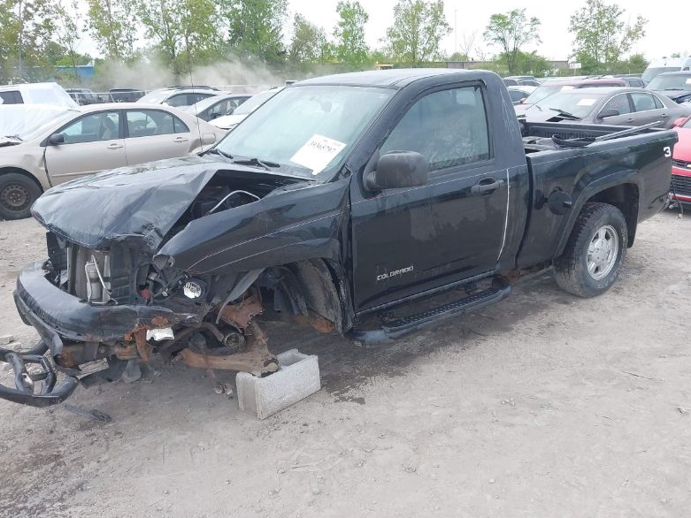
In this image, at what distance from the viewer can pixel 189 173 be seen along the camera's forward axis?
3349 millimetres

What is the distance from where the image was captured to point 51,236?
3873 mm

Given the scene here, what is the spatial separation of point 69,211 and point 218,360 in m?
1.19

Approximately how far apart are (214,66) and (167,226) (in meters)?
36.0

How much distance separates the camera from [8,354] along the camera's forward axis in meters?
3.32

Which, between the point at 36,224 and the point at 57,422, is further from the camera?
the point at 36,224

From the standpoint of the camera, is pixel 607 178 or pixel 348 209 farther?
pixel 607 178

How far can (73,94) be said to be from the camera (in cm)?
2213

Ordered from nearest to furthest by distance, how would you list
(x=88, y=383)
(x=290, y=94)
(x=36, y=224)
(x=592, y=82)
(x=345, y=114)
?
(x=88, y=383) → (x=345, y=114) → (x=290, y=94) → (x=36, y=224) → (x=592, y=82)

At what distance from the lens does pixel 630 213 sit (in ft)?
18.0

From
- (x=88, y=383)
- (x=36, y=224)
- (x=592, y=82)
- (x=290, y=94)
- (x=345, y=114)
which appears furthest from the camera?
(x=592, y=82)

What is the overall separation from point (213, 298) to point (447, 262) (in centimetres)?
170

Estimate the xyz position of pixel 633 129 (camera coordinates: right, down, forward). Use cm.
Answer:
(269, -121, 551)

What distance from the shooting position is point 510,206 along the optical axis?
431 cm

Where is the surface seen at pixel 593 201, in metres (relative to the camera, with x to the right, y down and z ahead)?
(2.20, -0.51, 5.25)

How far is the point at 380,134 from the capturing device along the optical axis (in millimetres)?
3683

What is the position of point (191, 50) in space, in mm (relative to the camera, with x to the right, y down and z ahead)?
(-8739, -11832, 33831)

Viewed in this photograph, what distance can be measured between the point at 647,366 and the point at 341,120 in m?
2.70

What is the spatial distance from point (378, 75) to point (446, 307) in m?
1.72

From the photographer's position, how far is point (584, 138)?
17.9 ft

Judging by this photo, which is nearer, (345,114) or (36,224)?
(345,114)

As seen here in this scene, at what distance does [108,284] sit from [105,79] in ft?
111

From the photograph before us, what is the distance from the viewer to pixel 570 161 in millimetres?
4651
